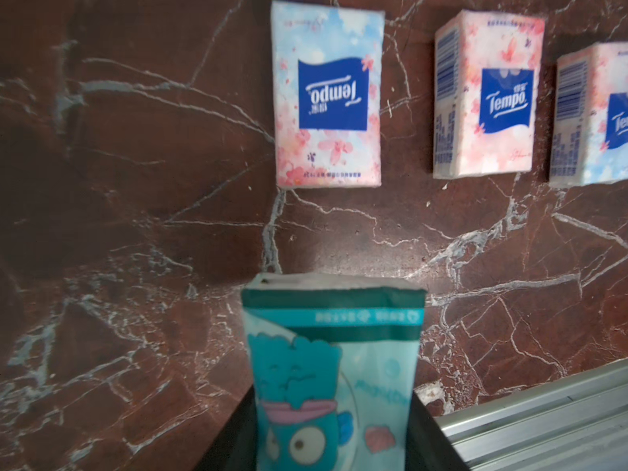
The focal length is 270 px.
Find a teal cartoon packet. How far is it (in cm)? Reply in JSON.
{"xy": [333, 330], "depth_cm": 6.9}
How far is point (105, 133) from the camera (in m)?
0.133
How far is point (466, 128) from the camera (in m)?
0.140
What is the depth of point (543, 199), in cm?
19.4
